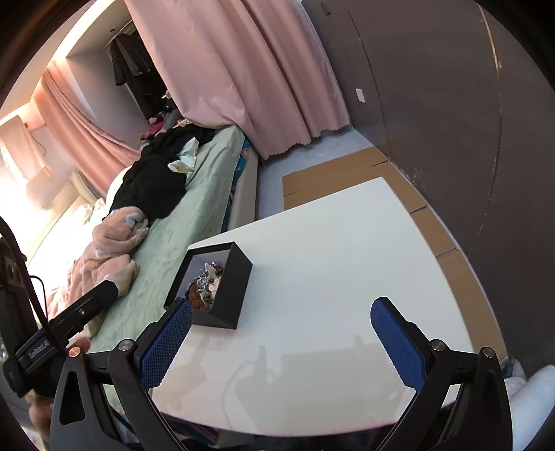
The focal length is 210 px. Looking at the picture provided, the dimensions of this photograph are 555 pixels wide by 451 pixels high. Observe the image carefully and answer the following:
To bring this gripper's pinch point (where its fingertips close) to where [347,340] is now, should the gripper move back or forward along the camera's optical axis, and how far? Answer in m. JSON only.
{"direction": "forward", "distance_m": 0.073}

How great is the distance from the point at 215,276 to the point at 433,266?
304 mm

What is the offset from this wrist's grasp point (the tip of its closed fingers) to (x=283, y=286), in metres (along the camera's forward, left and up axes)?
(0.159, -0.002, -0.028)

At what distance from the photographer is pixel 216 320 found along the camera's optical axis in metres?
0.251

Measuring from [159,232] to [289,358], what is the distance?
0.564 m

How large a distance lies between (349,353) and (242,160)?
1113mm

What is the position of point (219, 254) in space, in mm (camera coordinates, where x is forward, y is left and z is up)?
(330, 97, -24)

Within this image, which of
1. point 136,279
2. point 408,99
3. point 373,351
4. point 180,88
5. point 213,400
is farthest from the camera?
point 180,88

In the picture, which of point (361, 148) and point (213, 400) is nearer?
point (213, 400)

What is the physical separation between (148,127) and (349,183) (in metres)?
2.338

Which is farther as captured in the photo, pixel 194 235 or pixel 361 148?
pixel 361 148

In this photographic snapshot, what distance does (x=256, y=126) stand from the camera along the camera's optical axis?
4.326ft

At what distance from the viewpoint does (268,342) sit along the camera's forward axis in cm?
23.9

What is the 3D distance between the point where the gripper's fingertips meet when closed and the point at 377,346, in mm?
133

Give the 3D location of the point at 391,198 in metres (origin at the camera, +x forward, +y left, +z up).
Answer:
(0.299, -0.173, 0.062)

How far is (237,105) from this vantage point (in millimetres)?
1182

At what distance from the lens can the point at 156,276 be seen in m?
0.434

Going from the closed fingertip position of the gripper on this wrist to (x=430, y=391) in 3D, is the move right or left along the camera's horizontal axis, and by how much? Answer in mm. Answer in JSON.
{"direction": "right", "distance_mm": 44}

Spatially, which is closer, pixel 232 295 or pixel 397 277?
pixel 397 277

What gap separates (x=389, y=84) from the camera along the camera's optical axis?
62.6 centimetres

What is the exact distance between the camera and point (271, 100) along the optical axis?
48.83 inches

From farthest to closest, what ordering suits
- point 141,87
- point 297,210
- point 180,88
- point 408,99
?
point 141,87, point 180,88, point 408,99, point 297,210

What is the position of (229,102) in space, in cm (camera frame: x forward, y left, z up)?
(116.7, 33.4, 89.6)

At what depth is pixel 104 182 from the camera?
5.075 ft

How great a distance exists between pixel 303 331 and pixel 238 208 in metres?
0.702

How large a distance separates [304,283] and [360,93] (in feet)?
4.046

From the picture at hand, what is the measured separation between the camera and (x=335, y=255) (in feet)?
0.934
